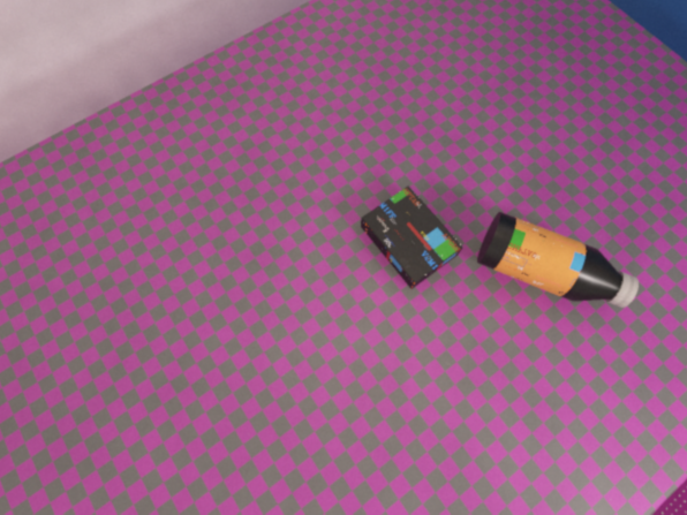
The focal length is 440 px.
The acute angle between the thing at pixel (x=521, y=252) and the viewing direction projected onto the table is 65°.
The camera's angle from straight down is 19°.
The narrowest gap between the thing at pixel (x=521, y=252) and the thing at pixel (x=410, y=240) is 18 mm.
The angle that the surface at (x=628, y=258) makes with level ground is 0°.
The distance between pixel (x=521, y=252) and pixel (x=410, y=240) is 99 mm.
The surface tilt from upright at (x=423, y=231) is 90°.
